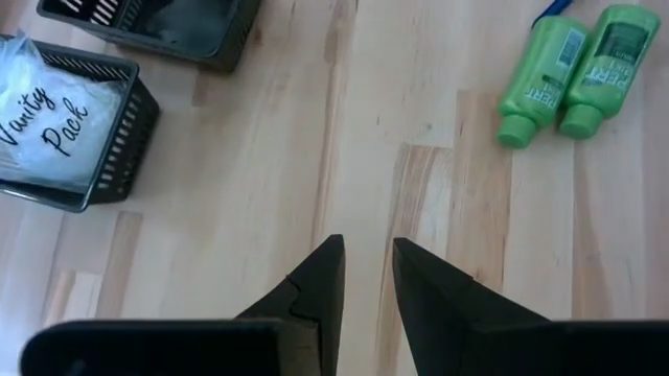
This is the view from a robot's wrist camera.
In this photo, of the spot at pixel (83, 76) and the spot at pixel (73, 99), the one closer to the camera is the spot at pixel (73, 99).
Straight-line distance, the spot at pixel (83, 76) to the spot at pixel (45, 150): 8.9cm.
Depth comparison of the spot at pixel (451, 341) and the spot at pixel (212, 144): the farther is the spot at pixel (212, 144).
